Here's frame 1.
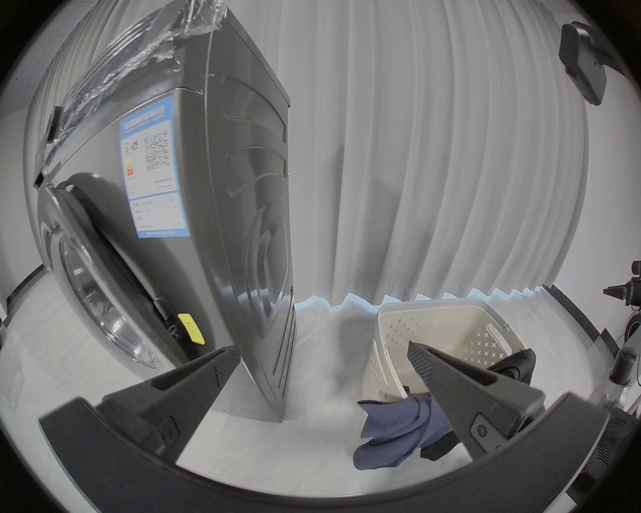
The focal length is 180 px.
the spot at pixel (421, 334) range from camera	478 mm
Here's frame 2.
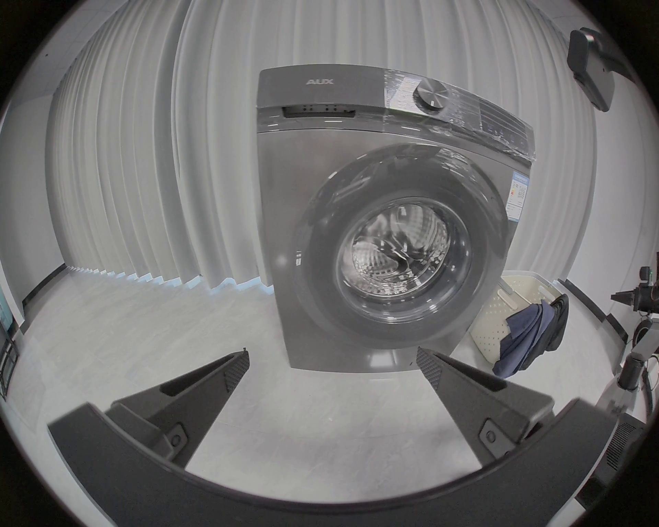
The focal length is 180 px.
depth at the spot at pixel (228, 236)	897 mm
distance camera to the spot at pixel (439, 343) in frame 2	500 mm
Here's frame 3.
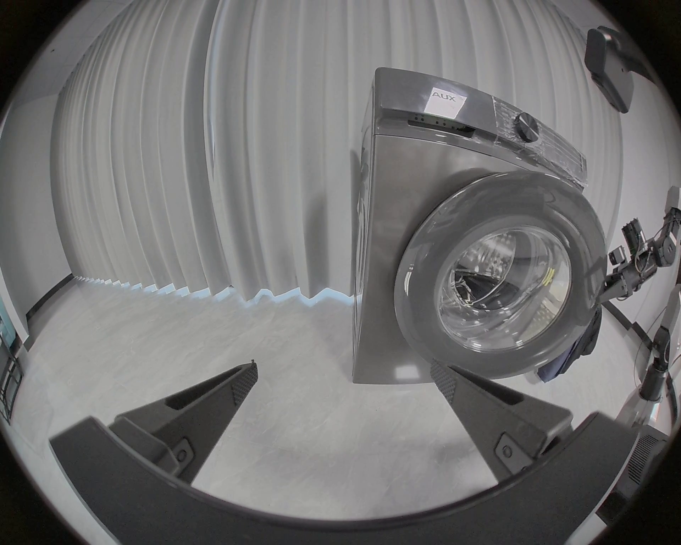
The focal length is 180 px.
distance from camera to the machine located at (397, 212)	311 mm
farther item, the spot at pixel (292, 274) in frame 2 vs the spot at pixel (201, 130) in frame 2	the spot at pixel (201, 130) in frame 2
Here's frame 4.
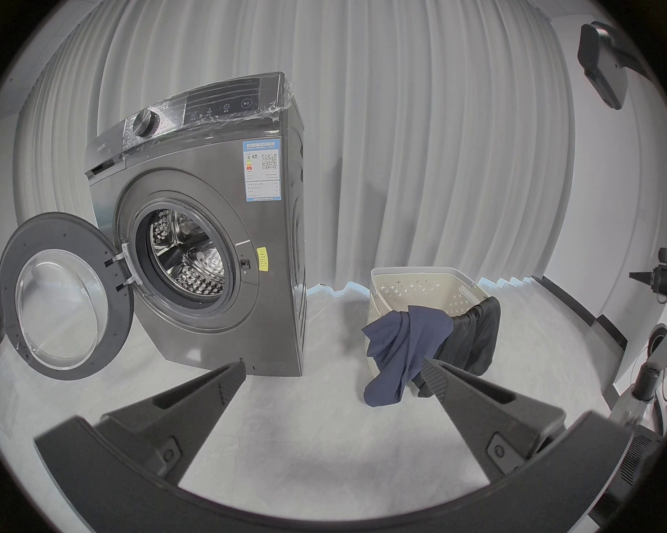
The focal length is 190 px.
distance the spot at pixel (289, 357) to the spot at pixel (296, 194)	477 mm
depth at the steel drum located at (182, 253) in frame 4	649 mm
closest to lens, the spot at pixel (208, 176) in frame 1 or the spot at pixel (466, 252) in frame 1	the spot at pixel (208, 176) in frame 1
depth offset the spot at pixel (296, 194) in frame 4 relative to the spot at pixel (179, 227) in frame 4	-176 mm
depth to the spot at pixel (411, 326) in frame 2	433 mm
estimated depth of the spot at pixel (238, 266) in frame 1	199 mm
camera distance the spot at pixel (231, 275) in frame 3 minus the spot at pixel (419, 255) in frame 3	667 mm
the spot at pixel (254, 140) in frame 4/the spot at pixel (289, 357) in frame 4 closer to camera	the spot at pixel (254, 140) in frame 4
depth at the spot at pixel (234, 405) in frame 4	493 mm
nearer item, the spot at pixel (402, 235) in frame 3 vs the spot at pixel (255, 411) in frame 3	the spot at pixel (402, 235) in frame 3
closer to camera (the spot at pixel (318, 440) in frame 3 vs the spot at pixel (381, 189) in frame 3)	the spot at pixel (381, 189) in frame 3
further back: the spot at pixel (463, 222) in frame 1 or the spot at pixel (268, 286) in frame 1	the spot at pixel (463, 222) in frame 1
